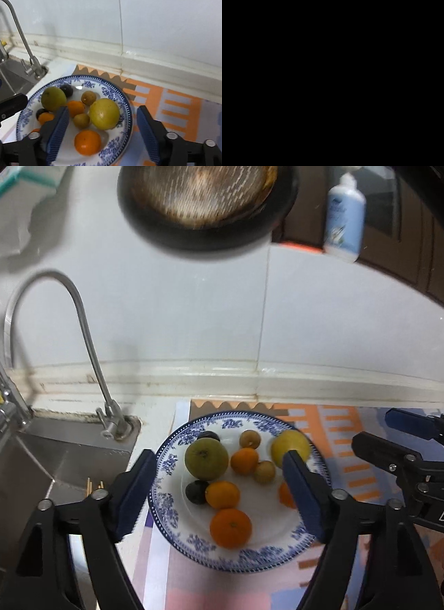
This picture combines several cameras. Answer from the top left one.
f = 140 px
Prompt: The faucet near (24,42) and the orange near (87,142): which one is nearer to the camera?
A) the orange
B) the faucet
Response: A)

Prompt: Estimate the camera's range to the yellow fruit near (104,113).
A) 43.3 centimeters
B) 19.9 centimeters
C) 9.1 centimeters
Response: B)

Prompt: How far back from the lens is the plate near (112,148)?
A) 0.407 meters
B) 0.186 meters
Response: B)

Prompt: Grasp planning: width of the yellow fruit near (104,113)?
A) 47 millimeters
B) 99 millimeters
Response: A)

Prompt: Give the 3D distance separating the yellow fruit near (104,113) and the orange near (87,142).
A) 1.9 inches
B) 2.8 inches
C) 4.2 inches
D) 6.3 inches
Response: A)

